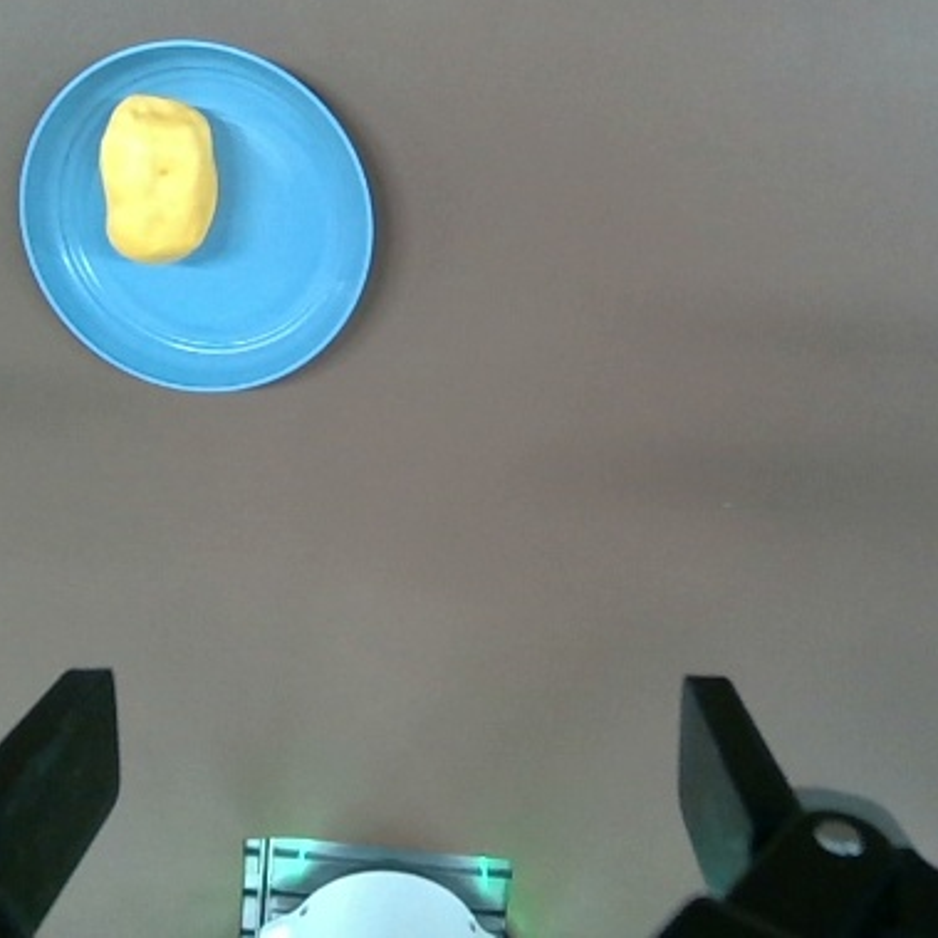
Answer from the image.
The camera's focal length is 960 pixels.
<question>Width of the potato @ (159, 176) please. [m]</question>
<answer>About 0.059 m.</answer>
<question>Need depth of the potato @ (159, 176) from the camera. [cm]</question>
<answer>Approximately 49.9 cm.</answer>
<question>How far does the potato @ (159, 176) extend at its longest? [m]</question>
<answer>Estimated 0.086 m.</answer>
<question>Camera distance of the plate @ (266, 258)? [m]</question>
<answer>Roughly 0.559 m from the viewpoint.</answer>
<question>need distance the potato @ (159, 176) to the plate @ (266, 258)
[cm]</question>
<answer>I get 8.3 cm.</answer>
